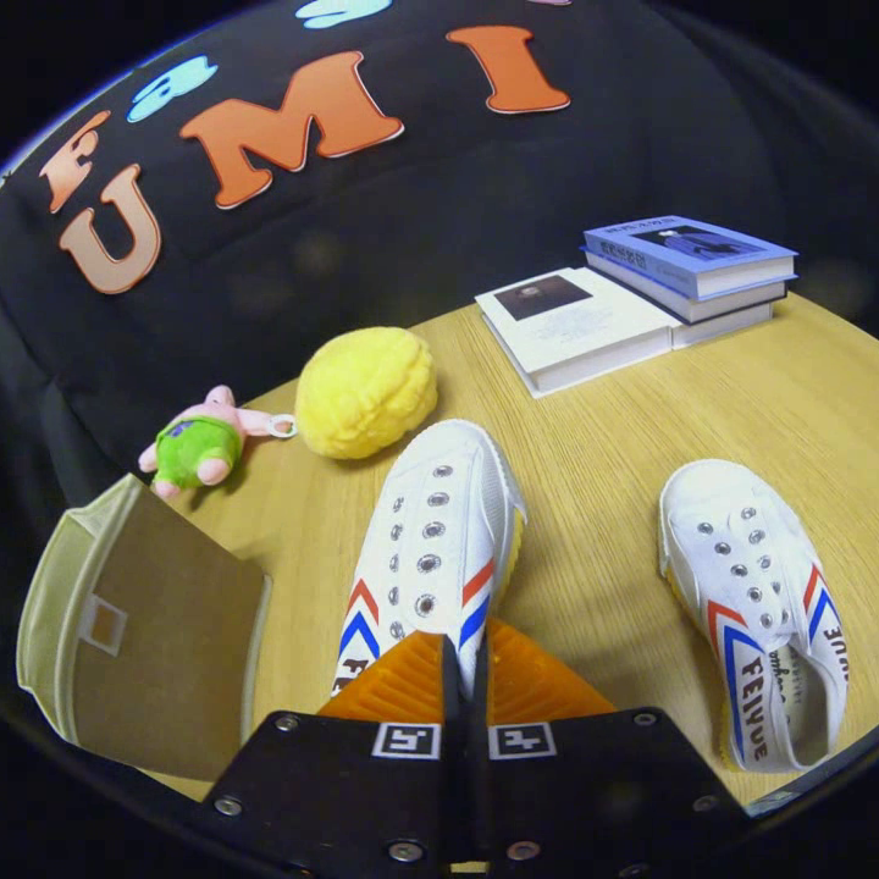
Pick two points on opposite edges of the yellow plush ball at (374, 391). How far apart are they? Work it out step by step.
True span ≈ 13.5 cm
Opposite edges: (295, 399), (435, 385)
Span in the image = √((435 - 295)² + (399 - 385)²) = 141 px
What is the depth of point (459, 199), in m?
0.534
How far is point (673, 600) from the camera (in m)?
0.203
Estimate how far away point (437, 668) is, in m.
0.106
